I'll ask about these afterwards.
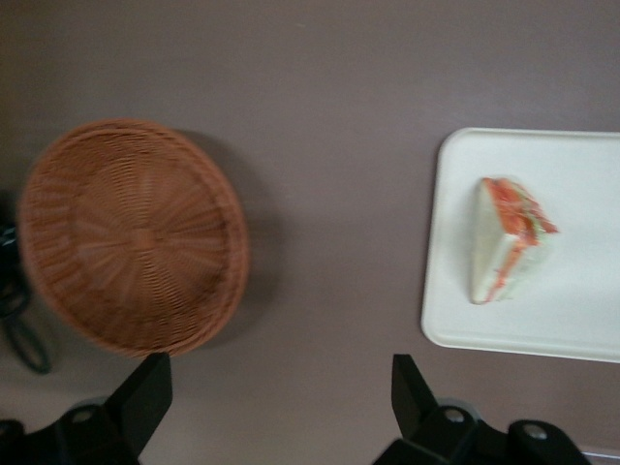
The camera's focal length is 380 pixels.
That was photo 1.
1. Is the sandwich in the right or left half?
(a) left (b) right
b
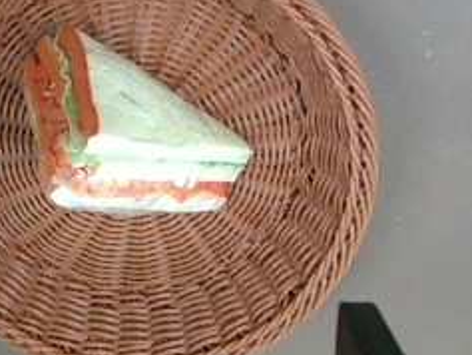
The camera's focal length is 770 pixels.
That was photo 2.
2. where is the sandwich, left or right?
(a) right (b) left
b
